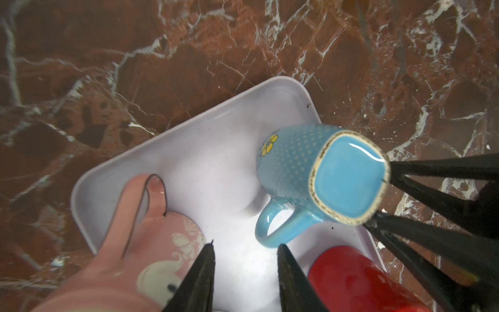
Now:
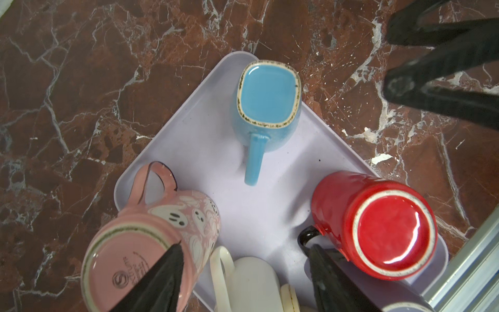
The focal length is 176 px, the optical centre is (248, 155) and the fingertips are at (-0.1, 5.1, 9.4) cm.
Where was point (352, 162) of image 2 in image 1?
[362, 241]
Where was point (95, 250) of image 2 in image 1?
out of view
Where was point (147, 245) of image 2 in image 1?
out of view
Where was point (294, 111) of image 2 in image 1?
[371, 211]
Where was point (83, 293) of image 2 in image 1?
out of view
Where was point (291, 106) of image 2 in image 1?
[370, 204]
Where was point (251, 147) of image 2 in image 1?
[298, 221]
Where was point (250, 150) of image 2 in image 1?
[291, 220]
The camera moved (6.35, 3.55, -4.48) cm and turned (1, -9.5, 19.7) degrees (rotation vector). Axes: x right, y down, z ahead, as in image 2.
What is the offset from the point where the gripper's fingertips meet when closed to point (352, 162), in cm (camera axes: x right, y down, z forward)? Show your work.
In image 1: (362, 241)
Lens distortion: small
Without the rotation = (362, 241) rotated by (-1, 9.5, -19.7) degrees = (438, 202)
Parallax in x = 438 - 352 = 86 px
Pixels from centre = 438 - 248 = 190 px
Depth = (focal length * move right - pixels from centre * move ahead) / parallax = (176 * 6.35 - 190 * (-4.48)) / 86 = (1117.6 - (-851.2)) / 86 = 1968.8 / 86 = 22.9 cm
Right of the camera = (x - centre x) * depth / focal length = (352 - 248) * 22.9 / 176 = 13.5 cm
Down from the camera = (y - centre y) * depth / focal length = (162 - 155) * 22.9 / 176 = 0.9 cm
Offset = (right, down, depth) - fingertips = (13.5, 0.9, 22.9) - (-0.1, 5.1, 9.4) = (13.6, -4.2, 13.5) cm
Between the fingers? no
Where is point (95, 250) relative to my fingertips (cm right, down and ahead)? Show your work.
In image 1: out of view, so can't triangulate
Depth by eye ≈ 12.9 cm
Right of the camera ≈ -11.3 cm
Down from the camera ≈ 6.6 cm
Offset = (right, down, depth) - fingertips = (-11.3, 6.6, 12.9) - (-0.1, 5.1, 9.4) = (-11.2, 1.5, 3.5) cm
Between the fingers? no
